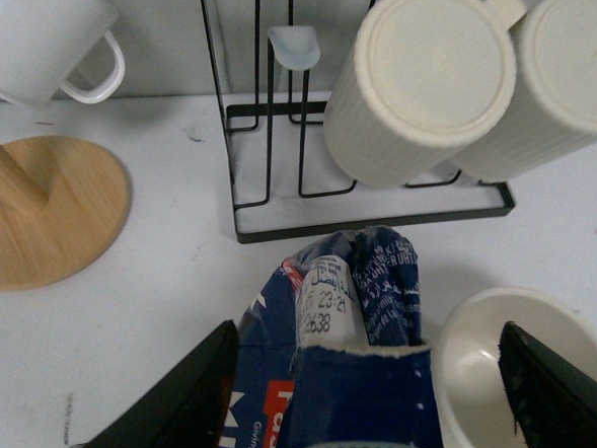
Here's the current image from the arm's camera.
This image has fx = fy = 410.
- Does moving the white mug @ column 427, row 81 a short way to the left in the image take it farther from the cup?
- no
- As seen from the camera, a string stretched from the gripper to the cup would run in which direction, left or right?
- left
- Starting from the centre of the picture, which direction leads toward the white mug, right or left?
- right
